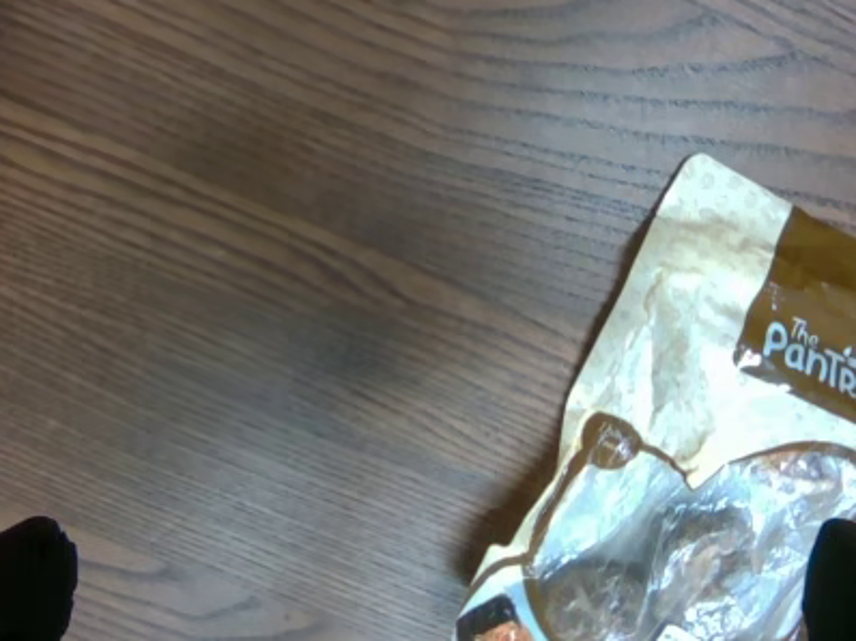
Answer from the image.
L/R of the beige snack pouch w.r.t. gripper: right
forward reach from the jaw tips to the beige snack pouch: 14 cm
